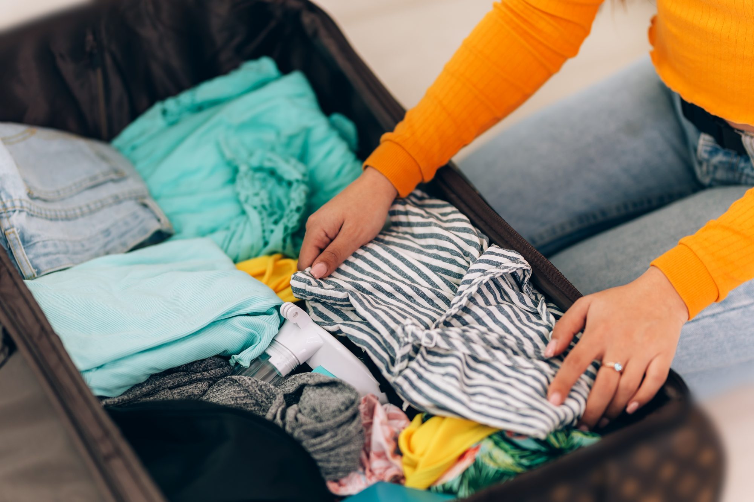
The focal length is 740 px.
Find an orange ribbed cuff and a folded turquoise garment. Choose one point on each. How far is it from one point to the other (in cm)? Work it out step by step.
Orange ribbed cuff: pixel (688, 278), depth ≈ 71.2 cm
Folded turquoise garment: pixel (155, 311), depth ≈ 77.5 cm
Gap in the image plane ≈ 53.0 cm
Depth gap = 77.5 − 71.2 = 6.3 cm
Straight-line distance = √(gap in the image plane² + depth gap²) = √(53.0² + 6.3²) = 53.4 cm
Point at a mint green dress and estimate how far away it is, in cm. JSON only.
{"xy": [243, 159], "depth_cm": 102.2}
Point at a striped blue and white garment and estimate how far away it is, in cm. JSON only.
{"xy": [447, 319], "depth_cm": 74.4}
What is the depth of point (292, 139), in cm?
104.6
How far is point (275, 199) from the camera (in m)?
0.976
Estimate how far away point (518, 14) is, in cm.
86.4
